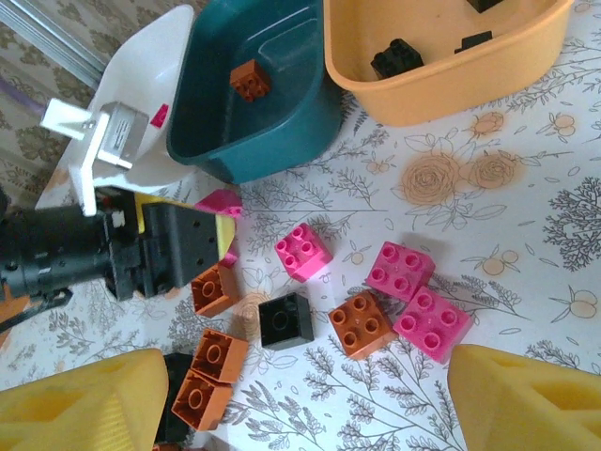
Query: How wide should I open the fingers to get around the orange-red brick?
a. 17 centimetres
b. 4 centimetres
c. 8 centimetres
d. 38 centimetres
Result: b.
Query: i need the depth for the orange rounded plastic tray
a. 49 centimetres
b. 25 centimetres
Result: b.
